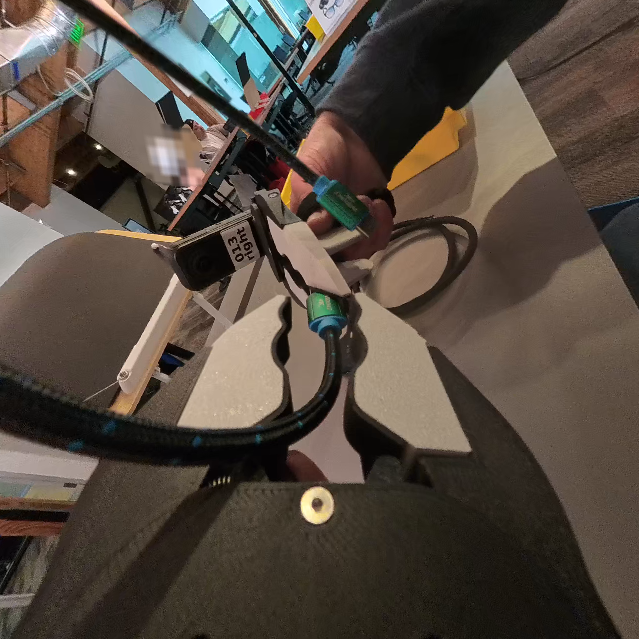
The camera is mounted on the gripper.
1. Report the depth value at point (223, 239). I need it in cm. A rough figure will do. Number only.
24
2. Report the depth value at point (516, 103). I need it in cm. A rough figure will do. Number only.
33
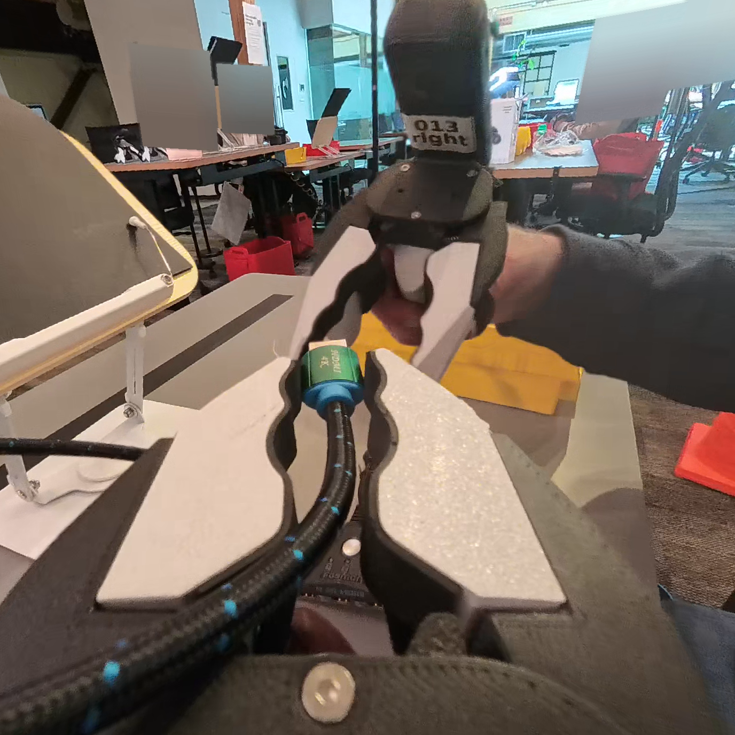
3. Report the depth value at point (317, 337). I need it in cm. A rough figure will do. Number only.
23
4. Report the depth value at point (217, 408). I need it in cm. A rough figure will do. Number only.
10
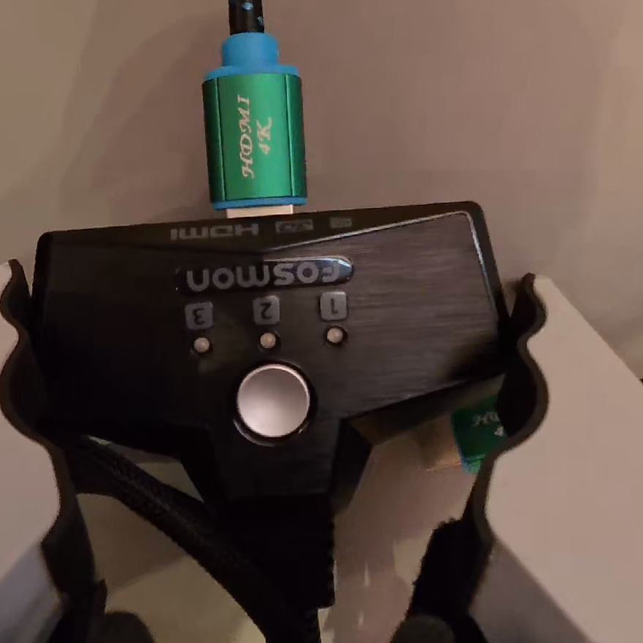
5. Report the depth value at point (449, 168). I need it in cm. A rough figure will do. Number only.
15
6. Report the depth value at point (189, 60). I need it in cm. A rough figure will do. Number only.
15
